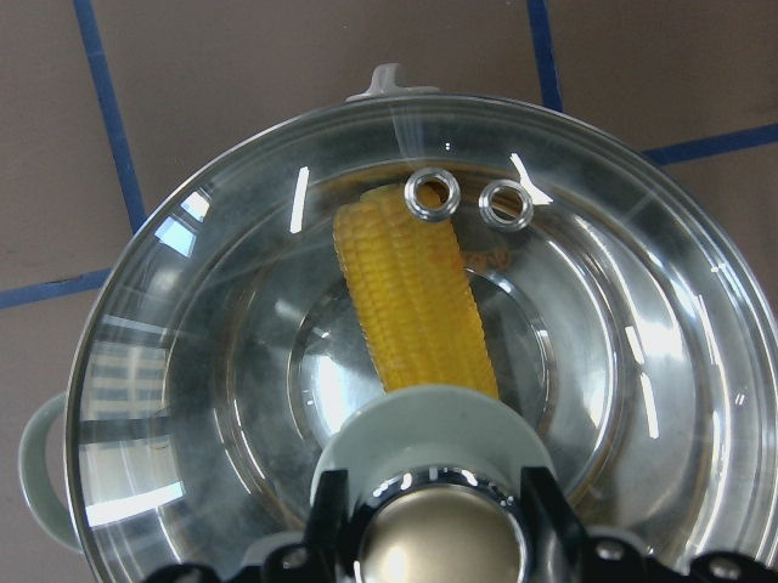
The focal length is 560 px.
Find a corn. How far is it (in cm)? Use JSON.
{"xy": [401, 261], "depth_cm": 22.5}
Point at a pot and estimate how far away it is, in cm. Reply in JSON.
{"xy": [223, 364], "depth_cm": 23.5}
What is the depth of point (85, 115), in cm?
31.3
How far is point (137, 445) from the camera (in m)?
0.204
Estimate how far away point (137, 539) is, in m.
0.202
